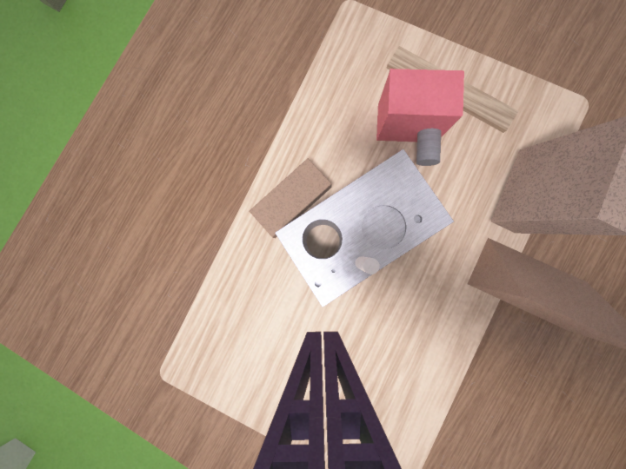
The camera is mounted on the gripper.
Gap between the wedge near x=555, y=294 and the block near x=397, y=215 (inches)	3
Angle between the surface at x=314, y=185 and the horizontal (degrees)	0
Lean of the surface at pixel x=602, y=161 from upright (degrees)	12
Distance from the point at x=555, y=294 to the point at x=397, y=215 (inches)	7
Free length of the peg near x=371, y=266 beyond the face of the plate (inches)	3
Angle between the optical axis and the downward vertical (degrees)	4
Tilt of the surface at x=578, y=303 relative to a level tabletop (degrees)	60
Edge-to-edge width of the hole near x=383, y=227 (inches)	2
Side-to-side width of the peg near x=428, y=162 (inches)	1
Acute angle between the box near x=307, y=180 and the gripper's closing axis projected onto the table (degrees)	40
